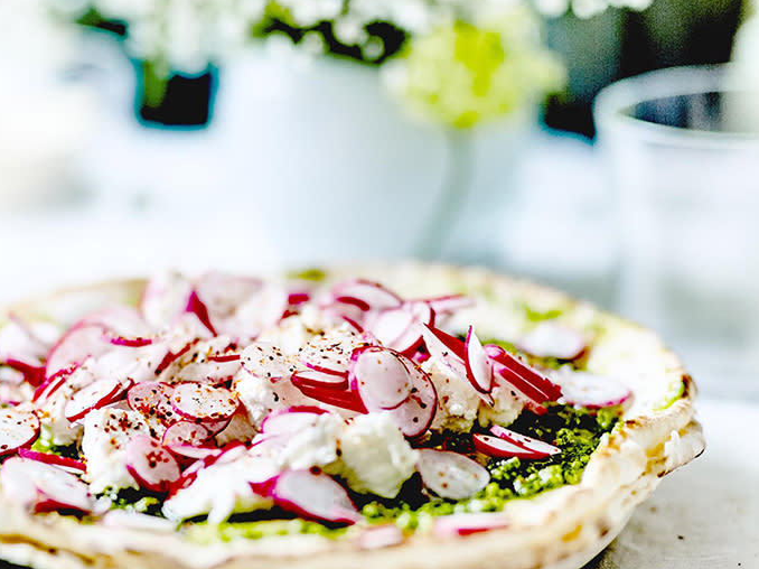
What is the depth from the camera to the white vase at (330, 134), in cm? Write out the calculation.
Edges: (77, 69), (511, 176)
True size across the view: about 17.6 cm
Size in the image = sqrt((511 - 77)^2 + (176 - 69)^2) = 447 px
Focal length: about 2320 px
Depth = focal length * true size / size in the image = 2320 * 17.6 / 447 = 91.3 cm
